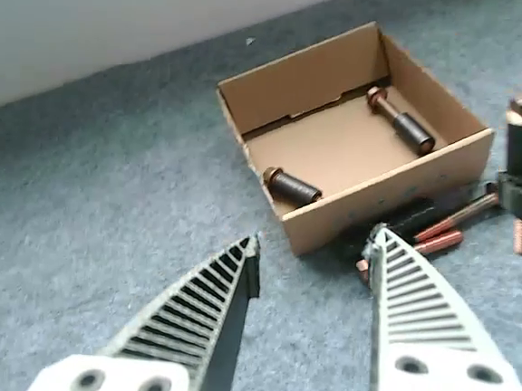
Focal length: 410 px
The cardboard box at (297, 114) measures 16.0 cm across.
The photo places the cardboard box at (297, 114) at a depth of 36.8 cm.
